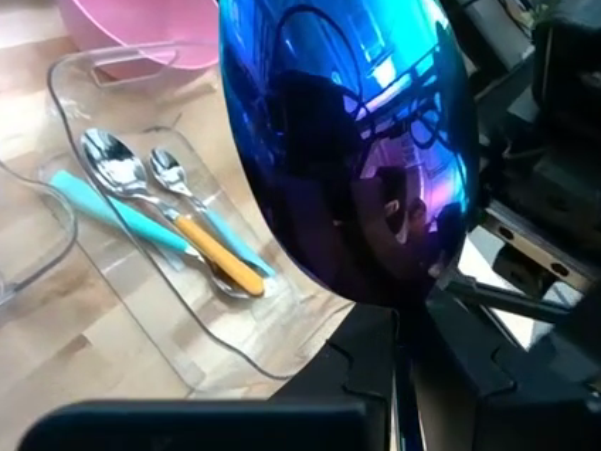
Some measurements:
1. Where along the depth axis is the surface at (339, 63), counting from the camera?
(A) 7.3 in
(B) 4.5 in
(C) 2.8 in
(C)
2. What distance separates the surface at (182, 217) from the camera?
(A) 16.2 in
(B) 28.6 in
(A)
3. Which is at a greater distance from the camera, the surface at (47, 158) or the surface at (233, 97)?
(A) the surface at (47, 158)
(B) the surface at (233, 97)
(A)
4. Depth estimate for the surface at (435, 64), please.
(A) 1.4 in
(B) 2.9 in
(B)
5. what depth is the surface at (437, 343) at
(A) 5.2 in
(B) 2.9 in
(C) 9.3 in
(B)
